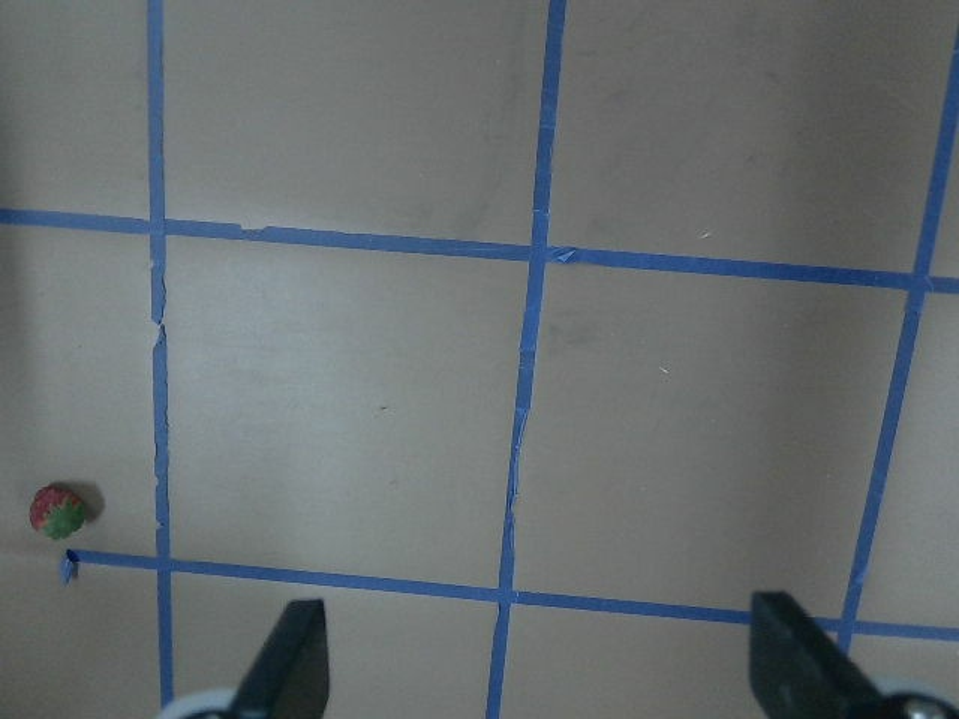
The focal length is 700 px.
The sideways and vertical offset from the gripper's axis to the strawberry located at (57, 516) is 30.0 centimetres to the left and 7.8 centimetres down.
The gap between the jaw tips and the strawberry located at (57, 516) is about 42.9 centimetres.
